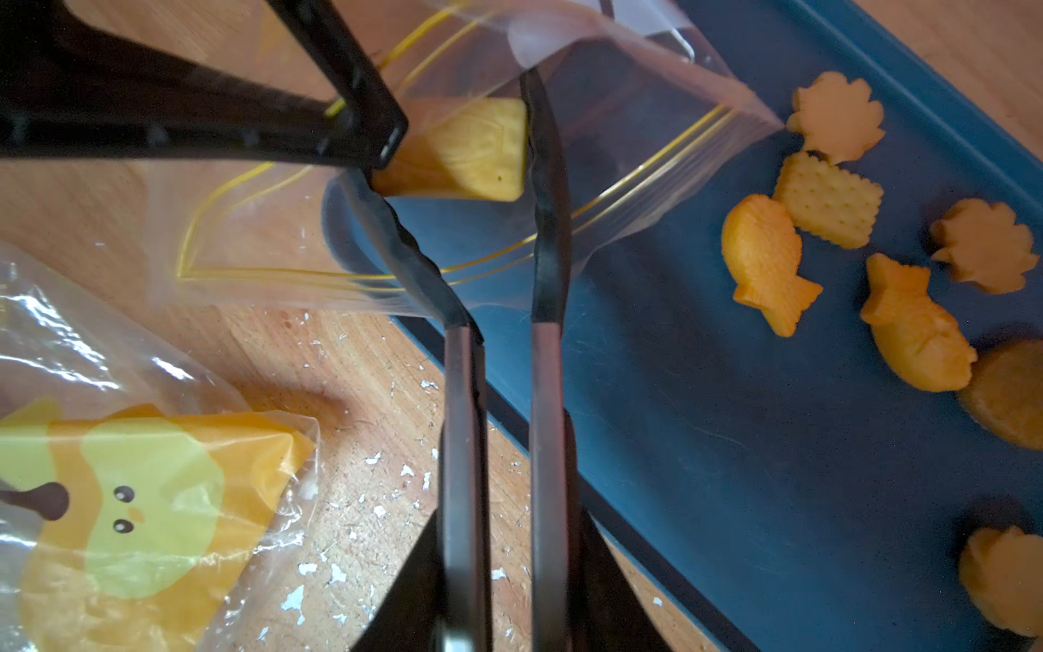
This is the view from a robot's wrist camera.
Quick check: width of the yellow rectangular cookie at (831,200)?
0.034 m.
real length of the yellow rectangular cookie at (831,200)?
1) 0.026 m
2) 0.050 m
2)
